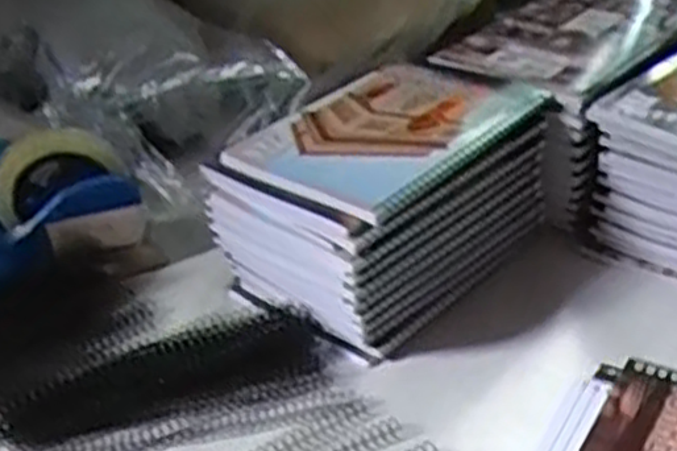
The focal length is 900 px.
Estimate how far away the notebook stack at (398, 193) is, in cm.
66.9
